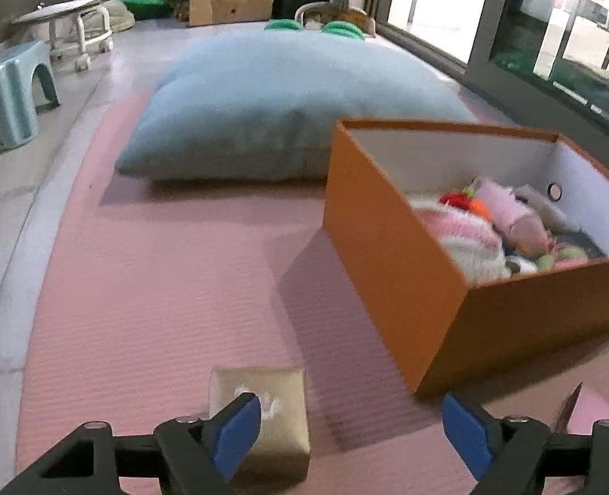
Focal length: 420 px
Depth of the spot at pixel 29,277 from the viewer?
Answer:
Around 34.9 cm.
the spot at pixel 554,412 vs the pink mat at 155,285, which is further away
Answer:
The pink mat at 155,285.
I need to know which is nearer the camera, the spot at pixel 384,37 or the spot at pixel 146,421.
Answer:
The spot at pixel 146,421.
So how far is the pink mat at 155,285 from the spot at pixel 119,18?
Answer:
Around 140.7 cm.
Determine whether the spot at pixel 68,473 is positioned farther from the camera than the spot at pixel 119,18. Write 1 for yes and 0 for no.
Answer:
0
Camera-to-spot at pixel 544,79 range?
Answer:
Around 74.4 cm.
How much distance lies between the spot at pixel 384,37 and the spot at pixel 29,277, point to point?
Answer:
Around 126.5 cm.
